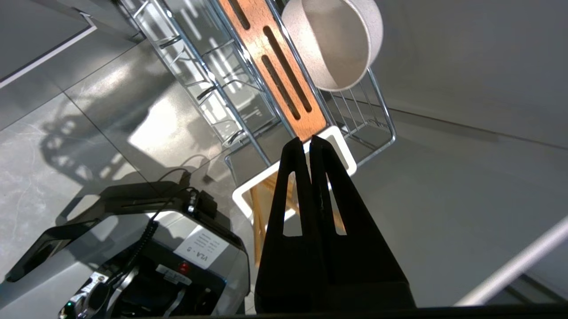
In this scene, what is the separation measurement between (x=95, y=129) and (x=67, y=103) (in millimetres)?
91

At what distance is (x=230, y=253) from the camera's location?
2.530 feet

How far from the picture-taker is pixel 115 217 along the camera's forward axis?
0.682 metres

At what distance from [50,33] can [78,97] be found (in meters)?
0.478

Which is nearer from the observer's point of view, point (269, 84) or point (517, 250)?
point (517, 250)

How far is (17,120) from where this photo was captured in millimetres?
770

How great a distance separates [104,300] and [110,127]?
1.536ft

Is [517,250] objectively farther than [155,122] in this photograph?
No

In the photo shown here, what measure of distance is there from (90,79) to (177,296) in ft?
2.059

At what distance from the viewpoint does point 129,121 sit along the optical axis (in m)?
0.806

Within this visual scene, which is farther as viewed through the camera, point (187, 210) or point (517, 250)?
point (187, 210)

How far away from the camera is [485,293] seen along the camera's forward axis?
9.48 inches

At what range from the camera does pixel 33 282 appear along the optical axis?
2.167 ft

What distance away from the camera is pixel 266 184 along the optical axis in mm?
417

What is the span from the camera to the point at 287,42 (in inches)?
14.01

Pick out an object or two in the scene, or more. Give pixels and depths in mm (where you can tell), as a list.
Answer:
- caddy (242, 195): 384 mm
- bowl (333, 41)

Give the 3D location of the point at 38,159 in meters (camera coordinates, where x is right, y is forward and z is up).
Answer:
(-0.698, 0.828, 0.009)

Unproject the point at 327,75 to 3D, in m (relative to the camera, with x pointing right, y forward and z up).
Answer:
(0.061, 0.387, 0.118)
